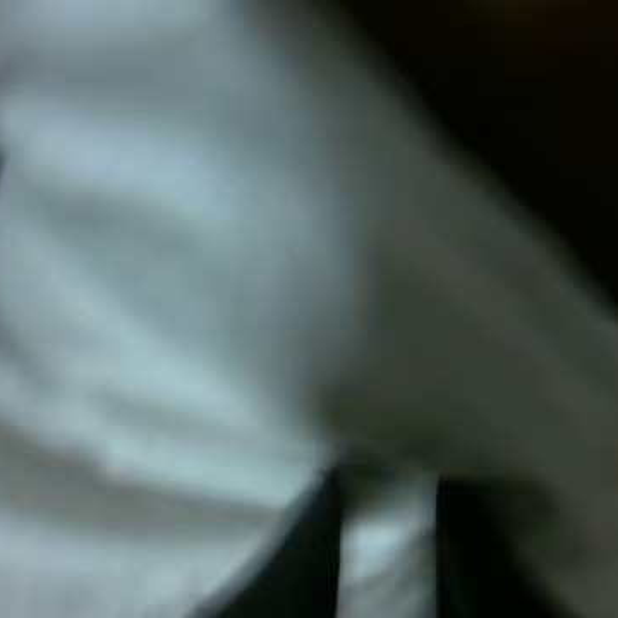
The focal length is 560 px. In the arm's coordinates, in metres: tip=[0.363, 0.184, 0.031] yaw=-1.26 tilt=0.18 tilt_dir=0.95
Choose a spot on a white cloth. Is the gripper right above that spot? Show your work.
White cloth: at (244, 292)
Going straight down, the gripper lands at: (405, 423)
Gap right in the image: about -0.036 m
Gap up in the image: about 0.028 m
Image right, in the arm's axes = (cos(yaw), sin(yaw)) = (cos(-1.26), sin(-1.26)) = (0.306, -0.952)
Image up, in the arm's axes = (-sin(yaw), cos(yaw)) = (0.952, 0.306)
Move = gap right * image right + gap up * image up = -0.036 * (0.306, -0.952) + 0.028 * (0.952, 0.306) = (0.016, 0.043) m
Goal = tip + move = (0.363, 0.184) + (0.016, 0.043) = (0.379, 0.227) m
Distance to move = sqrt(0.016^2 + 0.043^2) = 0.046 m
Lined up (within 0.02 m)? 0.046 >= 0.02, so no
